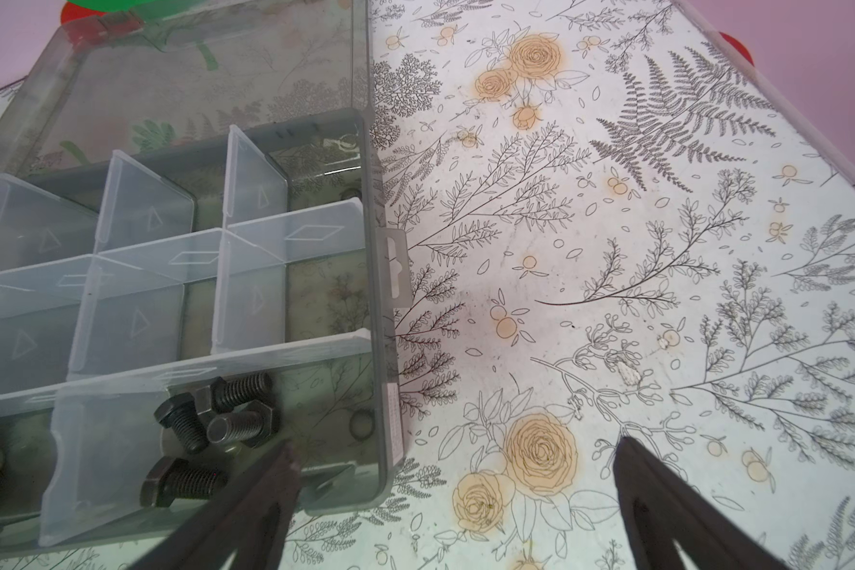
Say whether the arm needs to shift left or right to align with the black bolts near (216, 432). Left, as far as I can tell.
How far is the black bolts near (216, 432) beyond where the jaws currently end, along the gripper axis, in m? The black bolts near (216, 432): 0.048 m.
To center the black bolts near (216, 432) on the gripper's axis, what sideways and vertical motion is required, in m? You'd move 0.121 m left and 0.049 m down.
